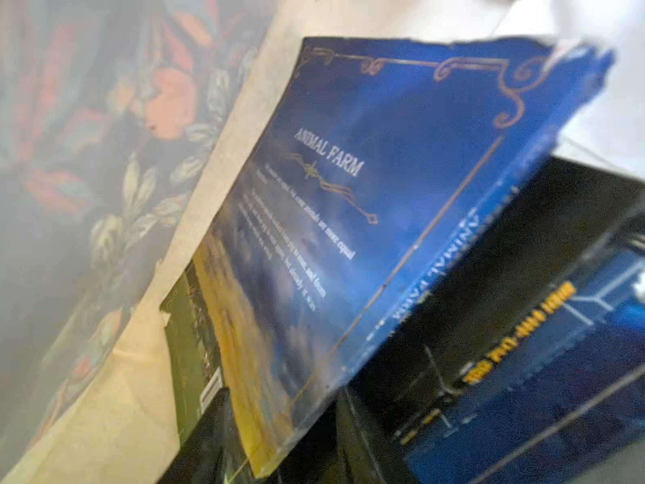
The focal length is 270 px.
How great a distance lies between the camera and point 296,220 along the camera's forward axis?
0.119 meters

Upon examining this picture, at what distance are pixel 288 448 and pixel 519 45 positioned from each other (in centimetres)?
12.9

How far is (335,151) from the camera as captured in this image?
0.113 metres

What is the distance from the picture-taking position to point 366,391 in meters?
0.089

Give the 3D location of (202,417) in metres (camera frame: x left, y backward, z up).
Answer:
(0.034, -0.073, -0.046)

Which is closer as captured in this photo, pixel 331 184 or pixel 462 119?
pixel 462 119

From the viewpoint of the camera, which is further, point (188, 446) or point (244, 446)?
point (244, 446)

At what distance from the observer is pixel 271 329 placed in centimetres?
11.2

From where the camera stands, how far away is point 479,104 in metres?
0.079

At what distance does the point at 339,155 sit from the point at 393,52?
0.127ft

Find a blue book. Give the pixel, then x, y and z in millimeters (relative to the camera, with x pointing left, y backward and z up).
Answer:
(356, 188), at (-12, -102, 18)

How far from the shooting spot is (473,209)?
74 mm

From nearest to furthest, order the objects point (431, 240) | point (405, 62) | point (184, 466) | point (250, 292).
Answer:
point (184, 466) → point (431, 240) → point (405, 62) → point (250, 292)

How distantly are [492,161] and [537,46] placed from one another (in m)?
0.027

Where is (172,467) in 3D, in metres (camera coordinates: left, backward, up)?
(0.034, -0.057, -0.047)

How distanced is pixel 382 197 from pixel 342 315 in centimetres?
3.9

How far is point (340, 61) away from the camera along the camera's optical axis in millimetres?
125

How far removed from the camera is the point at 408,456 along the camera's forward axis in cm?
8.6
